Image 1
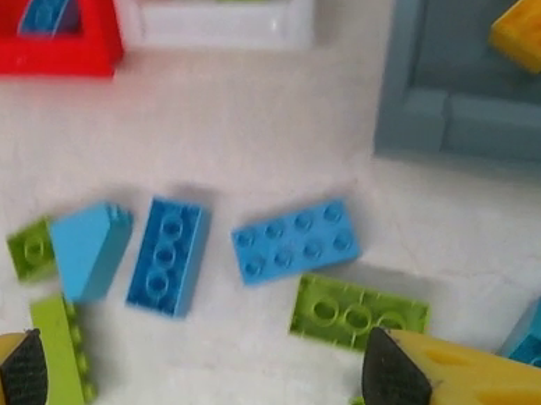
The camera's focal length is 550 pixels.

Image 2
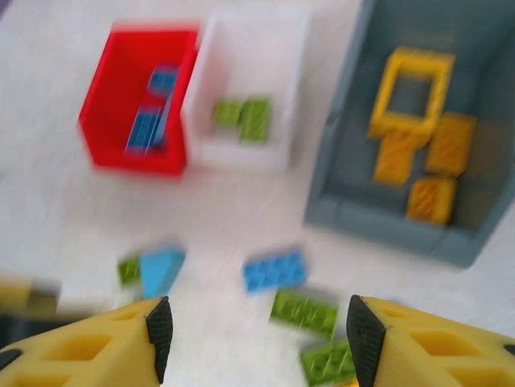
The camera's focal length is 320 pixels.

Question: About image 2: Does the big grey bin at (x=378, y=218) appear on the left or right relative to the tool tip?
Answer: right

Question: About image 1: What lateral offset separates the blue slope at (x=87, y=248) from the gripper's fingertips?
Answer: left: 2.5 inches

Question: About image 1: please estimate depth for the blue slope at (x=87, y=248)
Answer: 12.3 inches

